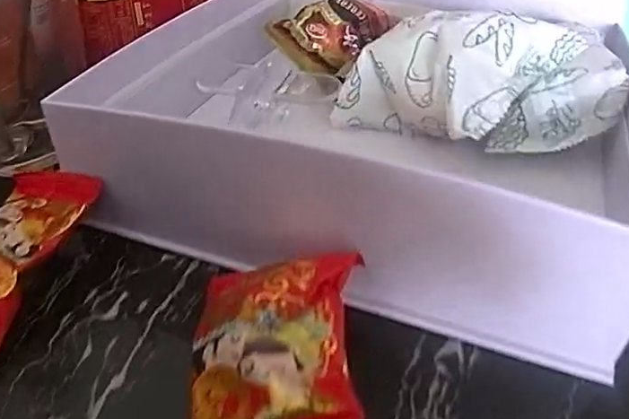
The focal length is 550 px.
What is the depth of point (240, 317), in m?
0.154
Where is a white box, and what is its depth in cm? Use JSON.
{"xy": [541, 259], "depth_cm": 14.2}
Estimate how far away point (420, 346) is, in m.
0.175
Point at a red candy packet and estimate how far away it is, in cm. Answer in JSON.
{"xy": [272, 397], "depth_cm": 13.6}
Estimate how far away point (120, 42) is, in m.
0.309
